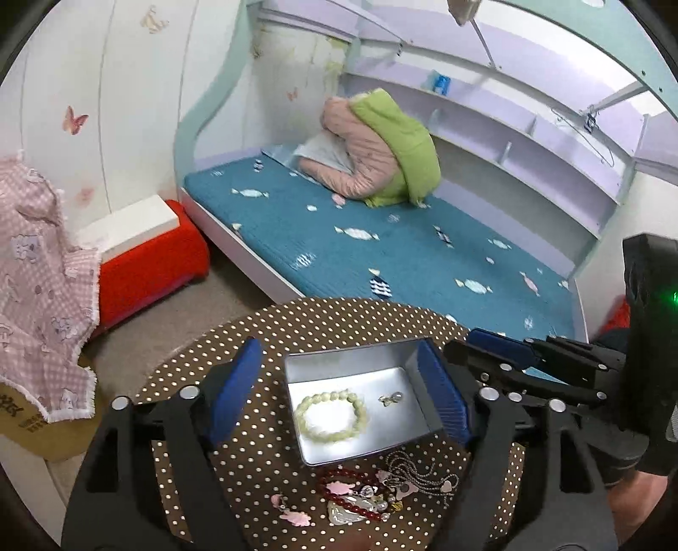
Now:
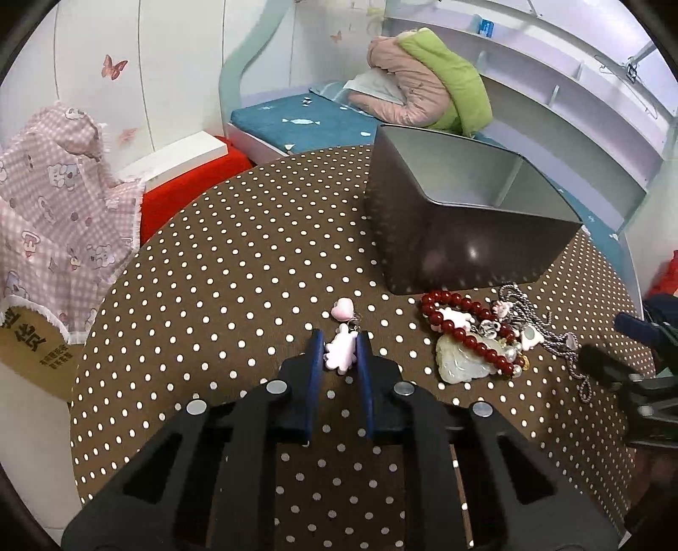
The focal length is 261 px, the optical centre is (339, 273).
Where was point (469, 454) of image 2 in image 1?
on the gripper
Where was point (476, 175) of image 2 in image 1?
[380, 359]
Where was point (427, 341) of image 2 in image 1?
[322, 500]
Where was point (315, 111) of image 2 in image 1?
[265, 179]
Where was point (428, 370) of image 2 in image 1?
[323, 516]
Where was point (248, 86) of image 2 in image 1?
[201, 148]
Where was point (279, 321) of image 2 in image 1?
[230, 489]
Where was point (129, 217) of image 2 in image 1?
[88, 288]
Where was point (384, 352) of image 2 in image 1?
[294, 507]
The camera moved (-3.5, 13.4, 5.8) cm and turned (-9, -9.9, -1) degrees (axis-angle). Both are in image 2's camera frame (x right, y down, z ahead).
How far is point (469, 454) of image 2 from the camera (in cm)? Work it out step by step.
In image 1: it moves with the camera, so can't triangulate
Depth: about 5.3 cm
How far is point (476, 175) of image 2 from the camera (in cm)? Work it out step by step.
In image 1: (380, 359)
Lens distortion: too large to triangulate
Depth: about 19.3 cm
